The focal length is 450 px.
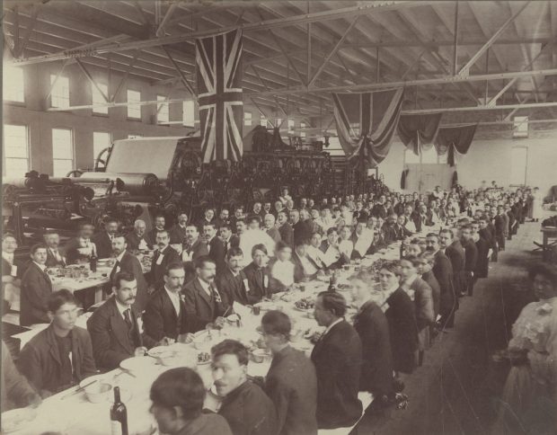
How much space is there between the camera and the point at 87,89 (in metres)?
10.1

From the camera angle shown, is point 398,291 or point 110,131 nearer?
point 398,291

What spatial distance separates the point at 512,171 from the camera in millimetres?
13219

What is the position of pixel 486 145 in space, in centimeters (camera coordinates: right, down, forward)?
(675, -235, 1455)

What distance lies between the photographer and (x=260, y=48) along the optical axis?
35.6 ft

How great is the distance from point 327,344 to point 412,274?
1874 mm

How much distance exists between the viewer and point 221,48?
5.75m

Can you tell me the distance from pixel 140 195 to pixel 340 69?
7.94m

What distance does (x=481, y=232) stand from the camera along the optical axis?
7867mm

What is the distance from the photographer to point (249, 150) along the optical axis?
39.4 ft

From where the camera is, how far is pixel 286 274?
6.02m

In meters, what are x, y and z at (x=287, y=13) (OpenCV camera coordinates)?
(0.16, -3.39, 7.43)

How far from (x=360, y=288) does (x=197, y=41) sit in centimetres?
416

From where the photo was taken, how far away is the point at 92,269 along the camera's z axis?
561 cm

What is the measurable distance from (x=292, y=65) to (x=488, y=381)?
659 cm

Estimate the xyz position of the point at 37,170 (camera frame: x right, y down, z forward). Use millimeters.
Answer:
(-1786, -349, 3320)

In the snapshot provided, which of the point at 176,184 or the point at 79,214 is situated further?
the point at 176,184

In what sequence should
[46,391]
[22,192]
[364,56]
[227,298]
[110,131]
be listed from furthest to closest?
[364,56] → [110,131] → [227,298] → [22,192] → [46,391]

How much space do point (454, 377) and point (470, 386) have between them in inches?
7.7

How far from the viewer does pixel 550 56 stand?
338 inches

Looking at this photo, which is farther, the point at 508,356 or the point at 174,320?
the point at 174,320

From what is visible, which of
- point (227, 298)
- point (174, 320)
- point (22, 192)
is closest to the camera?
point (22, 192)

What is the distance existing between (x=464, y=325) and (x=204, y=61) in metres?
5.03
